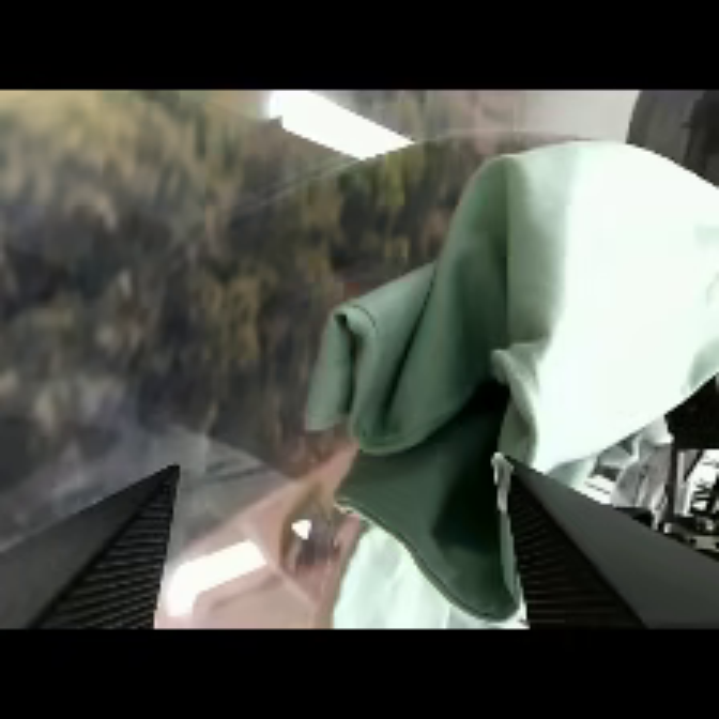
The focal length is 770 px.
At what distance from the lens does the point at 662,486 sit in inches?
38.94

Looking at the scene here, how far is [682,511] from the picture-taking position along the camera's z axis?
99.1 cm
